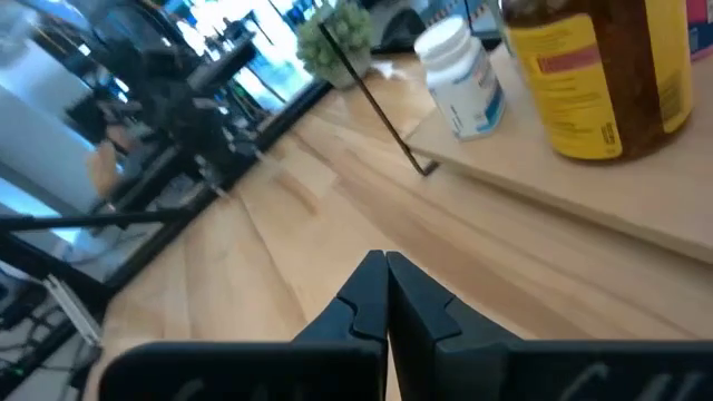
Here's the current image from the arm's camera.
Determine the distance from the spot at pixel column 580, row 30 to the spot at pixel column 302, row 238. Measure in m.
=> Estimated: 0.34 meters.
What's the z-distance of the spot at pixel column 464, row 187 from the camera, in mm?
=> That's 329 millimeters.
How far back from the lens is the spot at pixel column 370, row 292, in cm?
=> Roughly 8 centimeters from the viewpoint.
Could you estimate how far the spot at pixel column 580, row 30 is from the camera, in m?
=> About 0.16 meters from the camera.
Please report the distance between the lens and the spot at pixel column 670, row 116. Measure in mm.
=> It's about 186 millimeters away.
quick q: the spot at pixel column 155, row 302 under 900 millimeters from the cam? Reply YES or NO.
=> YES
